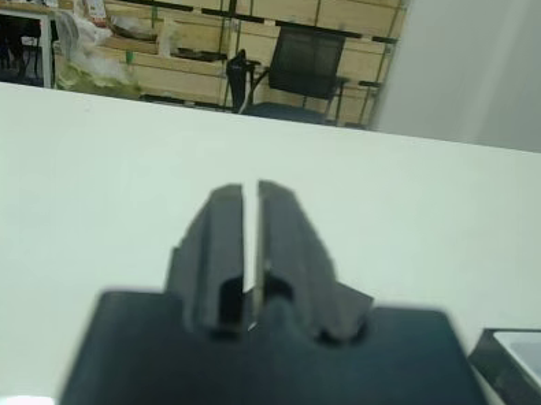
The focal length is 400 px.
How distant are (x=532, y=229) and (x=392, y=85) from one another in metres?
2.03

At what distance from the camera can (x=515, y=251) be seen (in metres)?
0.36

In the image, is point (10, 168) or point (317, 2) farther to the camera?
point (317, 2)

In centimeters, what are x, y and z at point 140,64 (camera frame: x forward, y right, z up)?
(228.2, -73.4, 77.4)

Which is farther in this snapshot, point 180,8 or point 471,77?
point 180,8

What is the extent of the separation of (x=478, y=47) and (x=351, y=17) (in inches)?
26.85

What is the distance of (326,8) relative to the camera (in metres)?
2.35

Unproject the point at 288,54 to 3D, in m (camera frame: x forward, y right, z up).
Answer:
(2.228, 0.092, 0.796)

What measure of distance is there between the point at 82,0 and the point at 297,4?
1.25 m

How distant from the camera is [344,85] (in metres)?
2.44

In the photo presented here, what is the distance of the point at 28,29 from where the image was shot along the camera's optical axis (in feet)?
10.34

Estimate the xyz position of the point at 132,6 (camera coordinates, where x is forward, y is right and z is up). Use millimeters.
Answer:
(2469, -839, 1189)

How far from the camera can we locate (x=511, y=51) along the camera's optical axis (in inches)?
81.88

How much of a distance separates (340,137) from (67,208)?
0.45 meters

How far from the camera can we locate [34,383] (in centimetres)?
16.0

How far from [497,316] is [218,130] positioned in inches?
16.64

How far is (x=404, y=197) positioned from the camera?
0.44 meters

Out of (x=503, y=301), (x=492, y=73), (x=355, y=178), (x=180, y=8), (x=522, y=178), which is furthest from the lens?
(x=180, y=8)

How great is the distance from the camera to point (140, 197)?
0.34 meters

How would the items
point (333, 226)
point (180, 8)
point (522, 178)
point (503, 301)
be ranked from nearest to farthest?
point (503, 301), point (333, 226), point (522, 178), point (180, 8)

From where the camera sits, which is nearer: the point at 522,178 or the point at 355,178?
the point at 355,178

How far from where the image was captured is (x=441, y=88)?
2.22 meters

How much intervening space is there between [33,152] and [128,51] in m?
2.10
